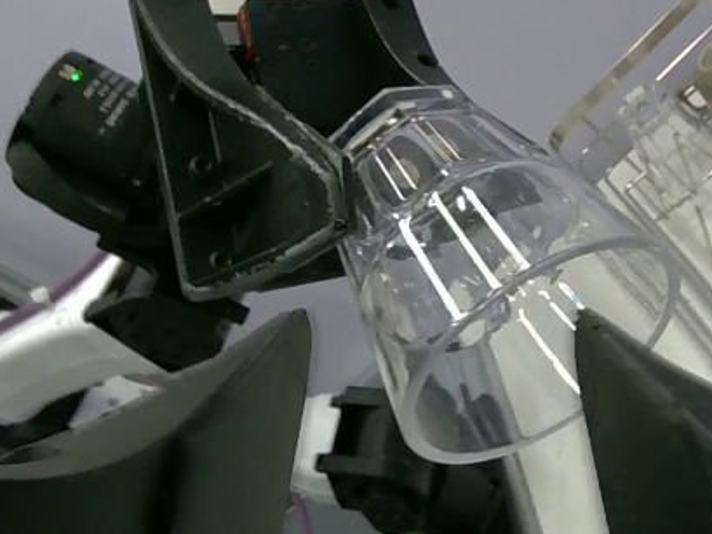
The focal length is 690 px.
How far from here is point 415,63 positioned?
0.21m

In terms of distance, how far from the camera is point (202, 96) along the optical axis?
19.4cm

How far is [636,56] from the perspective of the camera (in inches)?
20.48

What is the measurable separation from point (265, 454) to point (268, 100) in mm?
109

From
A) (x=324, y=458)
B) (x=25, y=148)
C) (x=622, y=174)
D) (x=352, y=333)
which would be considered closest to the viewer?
(x=25, y=148)

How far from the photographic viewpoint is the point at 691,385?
0.09 m

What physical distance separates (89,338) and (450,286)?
1.094 ft

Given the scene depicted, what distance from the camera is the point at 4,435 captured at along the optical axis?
52.3 cm

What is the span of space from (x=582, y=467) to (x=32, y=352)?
1.238ft

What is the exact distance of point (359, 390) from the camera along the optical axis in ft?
1.65

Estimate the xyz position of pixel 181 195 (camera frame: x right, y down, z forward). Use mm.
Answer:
(-51, -21, 209)

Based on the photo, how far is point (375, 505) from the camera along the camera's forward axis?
482 mm

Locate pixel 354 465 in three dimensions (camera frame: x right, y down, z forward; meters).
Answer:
(0.000, 0.132, 0.468)

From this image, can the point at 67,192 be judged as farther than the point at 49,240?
No

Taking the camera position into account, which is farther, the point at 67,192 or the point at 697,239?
the point at 697,239

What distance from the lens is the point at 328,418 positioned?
1.613 ft

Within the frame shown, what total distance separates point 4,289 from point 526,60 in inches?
22.83

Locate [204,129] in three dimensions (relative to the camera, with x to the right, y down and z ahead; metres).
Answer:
(-0.045, -0.042, 0.212)

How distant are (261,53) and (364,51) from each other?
3.4cm

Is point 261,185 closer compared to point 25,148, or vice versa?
point 261,185

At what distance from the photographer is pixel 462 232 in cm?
13.8

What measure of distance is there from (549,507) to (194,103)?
406 millimetres

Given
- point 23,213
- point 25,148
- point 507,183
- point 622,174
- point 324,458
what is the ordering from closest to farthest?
point 507,183 < point 25,148 < point 324,458 < point 622,174 < point 23,213
